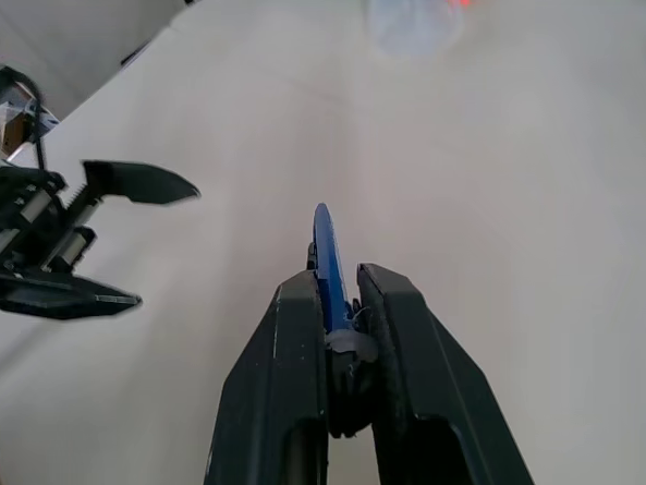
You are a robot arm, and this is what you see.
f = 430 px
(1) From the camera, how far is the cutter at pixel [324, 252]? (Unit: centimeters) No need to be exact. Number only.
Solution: 10
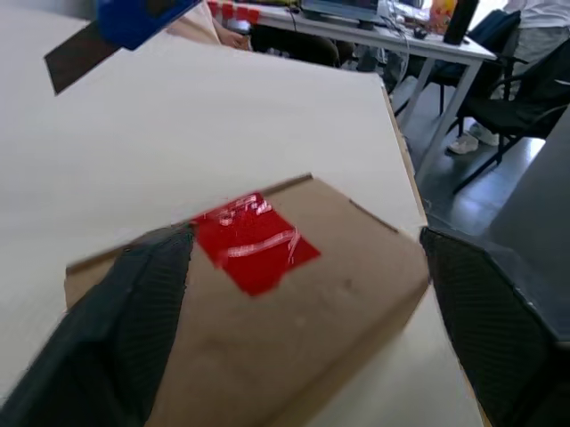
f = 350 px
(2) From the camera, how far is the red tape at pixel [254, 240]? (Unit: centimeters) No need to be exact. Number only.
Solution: 16
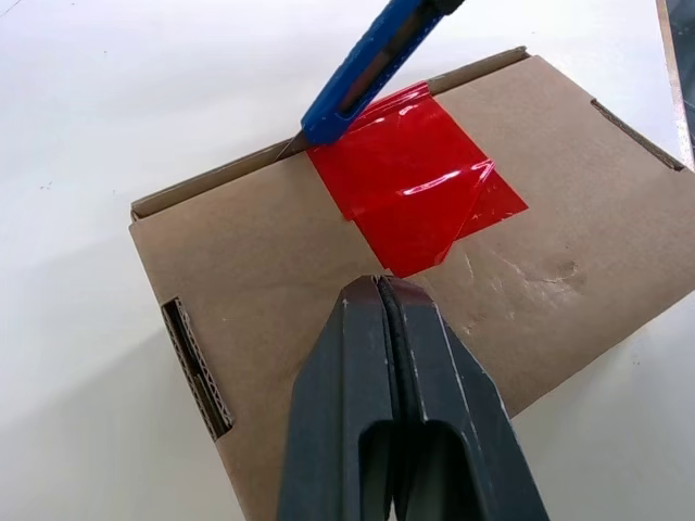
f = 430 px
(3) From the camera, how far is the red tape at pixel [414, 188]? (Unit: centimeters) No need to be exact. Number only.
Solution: 12
